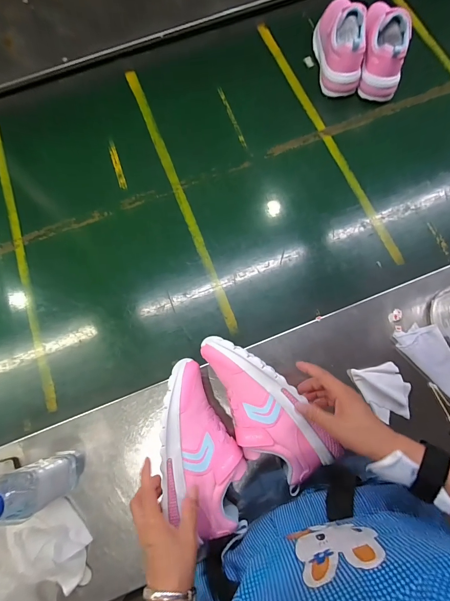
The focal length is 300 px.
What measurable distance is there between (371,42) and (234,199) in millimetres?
434

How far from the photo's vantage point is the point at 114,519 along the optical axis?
46.4 cm

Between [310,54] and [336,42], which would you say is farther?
[310,54]

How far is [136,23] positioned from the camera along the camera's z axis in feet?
2.44

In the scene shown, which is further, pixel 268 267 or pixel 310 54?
pixel 310 54

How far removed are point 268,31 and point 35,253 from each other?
2.496 feet

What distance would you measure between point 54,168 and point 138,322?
1.783ft

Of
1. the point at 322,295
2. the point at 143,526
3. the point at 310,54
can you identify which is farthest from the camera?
the point at 310,54

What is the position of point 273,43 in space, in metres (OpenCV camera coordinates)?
(0.118, -0.623, 0.751)

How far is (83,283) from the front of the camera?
23.29 inches

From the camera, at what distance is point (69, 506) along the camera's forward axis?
1.527 ft

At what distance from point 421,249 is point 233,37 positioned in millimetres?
666

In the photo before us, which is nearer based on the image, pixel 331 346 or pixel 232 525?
pixel 232 525

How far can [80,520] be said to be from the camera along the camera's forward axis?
46.4 centimetres

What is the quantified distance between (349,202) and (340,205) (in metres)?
0.02

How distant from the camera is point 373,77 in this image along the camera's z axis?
2.158 feet

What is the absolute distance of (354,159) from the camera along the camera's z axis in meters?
0.66

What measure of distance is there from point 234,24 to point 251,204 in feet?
1.59

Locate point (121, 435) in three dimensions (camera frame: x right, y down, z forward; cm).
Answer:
(-17.2, 22.4, 49.7)

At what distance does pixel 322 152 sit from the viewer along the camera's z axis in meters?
0.67

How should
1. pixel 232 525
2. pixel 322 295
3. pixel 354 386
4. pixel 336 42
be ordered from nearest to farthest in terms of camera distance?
pixel 232 525 → pixel 354 386 → pixel 322 295 → pixel 336 42

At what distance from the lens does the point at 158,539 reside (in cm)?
33.4

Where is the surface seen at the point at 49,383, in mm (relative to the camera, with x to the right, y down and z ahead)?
(-317, 150, 545)
